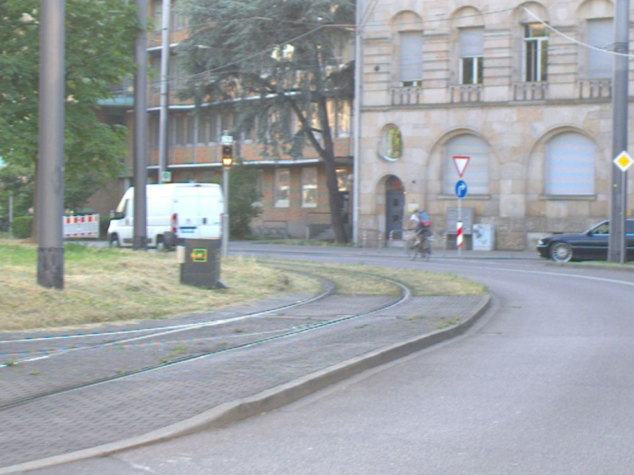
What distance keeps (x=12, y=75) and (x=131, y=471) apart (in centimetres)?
4671

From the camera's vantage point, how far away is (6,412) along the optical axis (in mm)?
16705

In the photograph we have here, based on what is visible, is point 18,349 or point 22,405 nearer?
point 22,405

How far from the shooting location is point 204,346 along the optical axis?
2511 cm

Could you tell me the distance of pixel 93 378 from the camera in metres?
20.2

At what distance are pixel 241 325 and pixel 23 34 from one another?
2956cm

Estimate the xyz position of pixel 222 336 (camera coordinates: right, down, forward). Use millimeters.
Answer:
(-1177, 1238, 27417)

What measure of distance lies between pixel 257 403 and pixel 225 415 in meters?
1.09

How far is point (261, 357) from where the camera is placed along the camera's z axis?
23396 millimetres

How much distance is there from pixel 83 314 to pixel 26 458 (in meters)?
15.0

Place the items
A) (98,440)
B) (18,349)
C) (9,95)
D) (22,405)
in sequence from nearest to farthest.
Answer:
(98,440) < (22,405) < (18,349) < (9,95)

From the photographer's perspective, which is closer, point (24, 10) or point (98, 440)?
point (98, 440)

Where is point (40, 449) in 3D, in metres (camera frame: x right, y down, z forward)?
(-1.79, 1.37, 14.11)

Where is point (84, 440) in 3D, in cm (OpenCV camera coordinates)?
(-155, 135, 1454)

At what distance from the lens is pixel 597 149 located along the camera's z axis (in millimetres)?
80180

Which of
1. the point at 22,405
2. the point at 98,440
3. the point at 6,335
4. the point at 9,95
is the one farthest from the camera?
the point at 9,95

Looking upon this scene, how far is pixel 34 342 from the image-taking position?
25.3m

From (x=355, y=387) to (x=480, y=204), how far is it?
166 ft

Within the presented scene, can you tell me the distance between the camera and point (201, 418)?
51.9 ft

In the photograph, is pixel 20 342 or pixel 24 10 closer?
pixel 20 342

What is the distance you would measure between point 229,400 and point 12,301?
11.1m

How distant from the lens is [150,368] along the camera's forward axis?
21565mm

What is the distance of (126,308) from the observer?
2975cm
